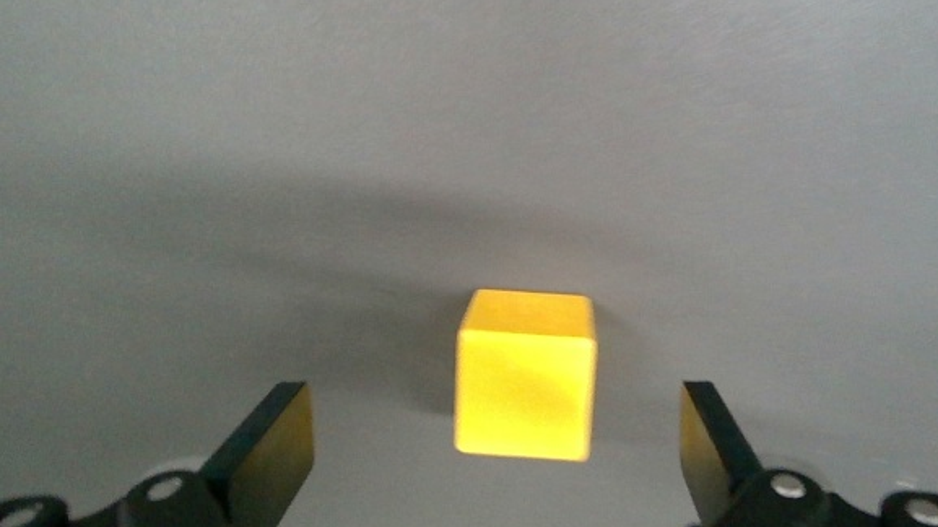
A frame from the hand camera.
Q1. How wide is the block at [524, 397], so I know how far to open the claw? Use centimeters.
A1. 5.3 cm.

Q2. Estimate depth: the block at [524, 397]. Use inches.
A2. 9.3 in.

